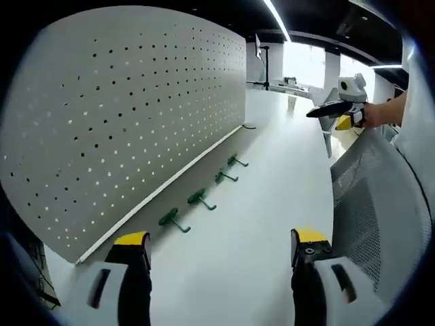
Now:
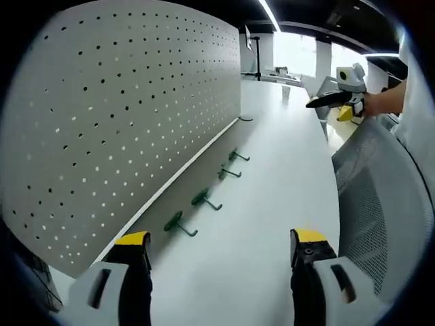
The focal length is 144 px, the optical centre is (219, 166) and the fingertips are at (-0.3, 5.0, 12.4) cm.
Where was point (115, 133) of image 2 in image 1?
[122, 130]
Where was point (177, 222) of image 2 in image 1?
[171, 218]
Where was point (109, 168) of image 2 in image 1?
[114, 162]
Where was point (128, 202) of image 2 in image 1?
[128, 195]
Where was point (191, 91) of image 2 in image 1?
[195, 97]
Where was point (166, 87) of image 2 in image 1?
[172, 92]
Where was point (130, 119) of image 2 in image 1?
[136, 119]
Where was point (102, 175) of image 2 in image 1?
[106, 167]
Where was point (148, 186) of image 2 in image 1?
[148, 183]
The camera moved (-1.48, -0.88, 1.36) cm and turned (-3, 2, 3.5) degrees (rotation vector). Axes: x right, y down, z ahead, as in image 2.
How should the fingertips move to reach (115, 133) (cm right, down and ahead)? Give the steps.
Match in image 1: (122, 130)
Lens distortion: too large to triangulate
Depth ≈ 15.7 cm
Right of the camera ≈ -14.2 cm
Down from the camera ≈ -4.5 cm
From the fingertips = (right, down, depth) - fingertips = (-14.2, -4.5, 15.7) - (-0.3, 5.0, 12.4) = (-13.9, -9.5, 3.3) cm
Between the fingers? no
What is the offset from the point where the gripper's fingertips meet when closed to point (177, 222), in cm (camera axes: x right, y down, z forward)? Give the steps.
Match in image 1: (171, 218)
Lens distortion: small
Without the rotation = (171, 218) rotated by (3, -2, -3.5) degrees = (169, 213)
Shift in y = 213 - 222 = -9 px, too small to triangulate
Depth ≈ 22.0 cm
Right of the camera ≈ -7.0 cm
Down from the camera ≈ 9.5 cm
From the fingertips = (right, down, depth) - fingertips = (-7.0, 9.5, 22.0) - (-0.3, 5.0, 12.4) = (-6.7, 4.5, 9.6) cm
Between the fingers? no
